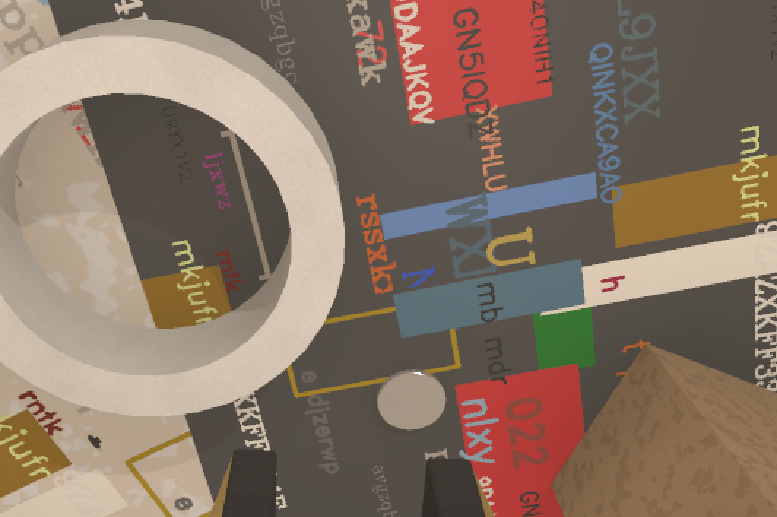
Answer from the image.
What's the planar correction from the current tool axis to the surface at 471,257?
Right by 35 millimetres, up by 37 millimetres
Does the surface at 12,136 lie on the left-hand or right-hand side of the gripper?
Left
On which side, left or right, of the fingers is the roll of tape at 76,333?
Left
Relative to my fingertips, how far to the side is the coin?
Right by 20 millimetres
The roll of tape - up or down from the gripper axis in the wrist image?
Up
